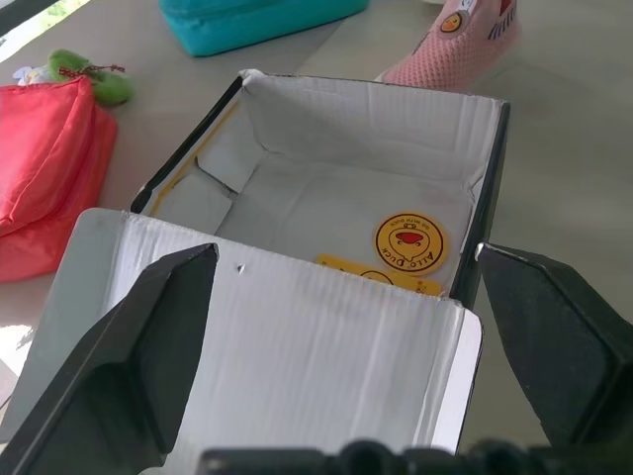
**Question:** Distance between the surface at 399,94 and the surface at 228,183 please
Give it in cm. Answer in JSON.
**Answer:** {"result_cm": 12.9}

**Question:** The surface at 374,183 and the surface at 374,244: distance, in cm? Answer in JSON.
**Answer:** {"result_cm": 4.8}

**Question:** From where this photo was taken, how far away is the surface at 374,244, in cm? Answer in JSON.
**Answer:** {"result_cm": 24.3}

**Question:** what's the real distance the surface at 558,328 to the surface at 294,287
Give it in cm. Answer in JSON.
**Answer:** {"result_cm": 11.8}

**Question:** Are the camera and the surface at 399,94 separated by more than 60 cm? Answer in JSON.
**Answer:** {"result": false}

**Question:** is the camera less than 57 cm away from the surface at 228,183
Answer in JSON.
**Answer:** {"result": true}

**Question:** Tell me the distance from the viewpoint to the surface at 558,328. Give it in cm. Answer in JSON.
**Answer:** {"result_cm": 7.1}

